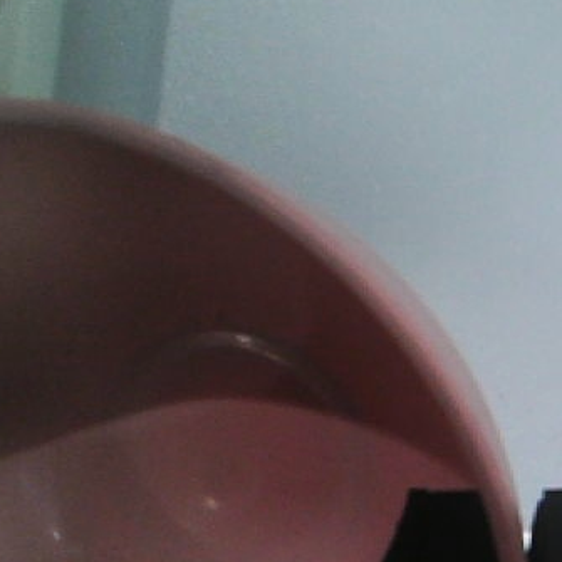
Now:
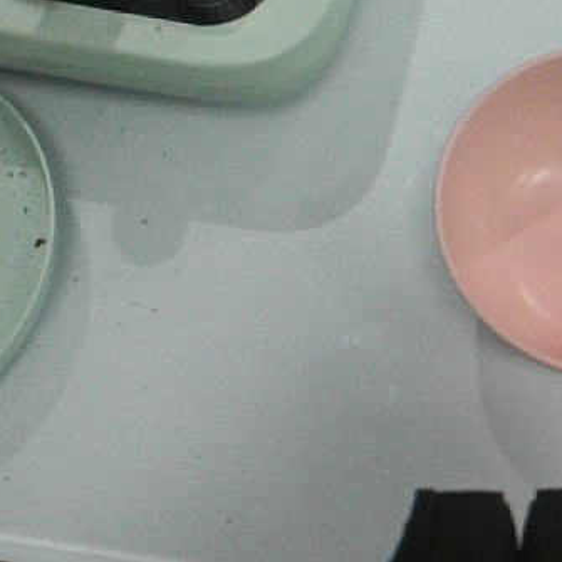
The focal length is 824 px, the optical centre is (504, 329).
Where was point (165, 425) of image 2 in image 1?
out of view
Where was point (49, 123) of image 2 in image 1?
out of view
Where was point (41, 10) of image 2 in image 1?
out of view
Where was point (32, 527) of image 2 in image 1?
out of view
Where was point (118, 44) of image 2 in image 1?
out of view
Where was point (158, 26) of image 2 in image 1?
out of view
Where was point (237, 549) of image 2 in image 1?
out of view
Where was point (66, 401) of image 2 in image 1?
out of view
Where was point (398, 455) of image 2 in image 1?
out of view
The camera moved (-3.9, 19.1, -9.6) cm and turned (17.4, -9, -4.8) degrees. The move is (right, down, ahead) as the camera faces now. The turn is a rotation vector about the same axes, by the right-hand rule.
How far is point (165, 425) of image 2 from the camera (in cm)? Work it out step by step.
In image 1: out of view, so can't triangulate
Estimated depth ≈ 33.5 cm
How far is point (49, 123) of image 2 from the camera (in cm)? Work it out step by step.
In image 1: out of view, so can't triangulate
Estimated depth ≈ 37.3 cm
